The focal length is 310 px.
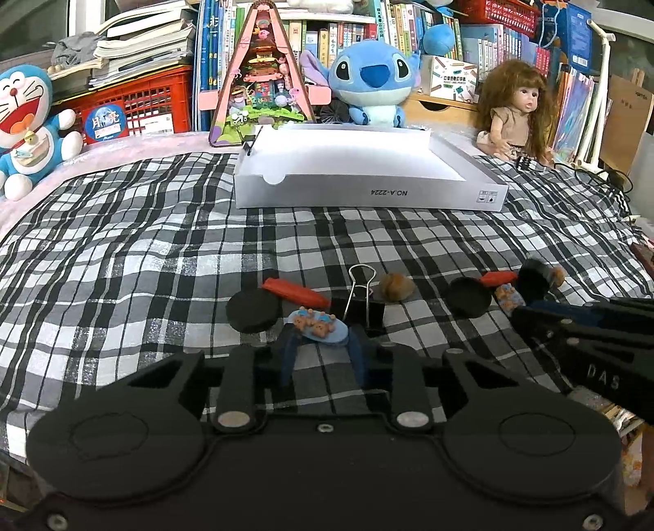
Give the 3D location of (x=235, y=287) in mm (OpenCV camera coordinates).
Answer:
(-62, 20, 203)

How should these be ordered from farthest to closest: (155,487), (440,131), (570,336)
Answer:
(440,131)
(570,336)
(155,487)

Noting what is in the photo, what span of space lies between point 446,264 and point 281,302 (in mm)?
134

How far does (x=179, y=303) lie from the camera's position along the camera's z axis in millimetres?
183

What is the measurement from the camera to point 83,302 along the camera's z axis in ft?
0.56

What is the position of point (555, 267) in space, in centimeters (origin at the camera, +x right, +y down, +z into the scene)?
(21.1, 0.9, 22.1)

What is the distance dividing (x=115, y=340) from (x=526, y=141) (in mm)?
743

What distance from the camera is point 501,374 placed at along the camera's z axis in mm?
73

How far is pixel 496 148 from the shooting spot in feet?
1.66

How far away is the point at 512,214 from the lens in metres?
0.32

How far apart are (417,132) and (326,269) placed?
1.212 ft

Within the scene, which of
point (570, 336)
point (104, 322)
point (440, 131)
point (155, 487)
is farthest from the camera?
point (440, 131)

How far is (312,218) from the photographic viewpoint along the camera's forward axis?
0.27 metres

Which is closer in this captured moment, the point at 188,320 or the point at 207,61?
the point at 188,320

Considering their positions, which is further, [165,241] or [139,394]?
[165,241]

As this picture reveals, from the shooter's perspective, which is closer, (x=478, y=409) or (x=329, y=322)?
(x=478, y=409)

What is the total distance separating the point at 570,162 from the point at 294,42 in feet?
2.55

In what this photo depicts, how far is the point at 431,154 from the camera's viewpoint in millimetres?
461

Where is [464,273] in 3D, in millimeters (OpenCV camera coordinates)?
(111, 12, 225)

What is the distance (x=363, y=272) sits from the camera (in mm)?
222

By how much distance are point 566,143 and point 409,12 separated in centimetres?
54.3

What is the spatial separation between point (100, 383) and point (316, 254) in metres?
0.18

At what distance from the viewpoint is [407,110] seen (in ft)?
1.86
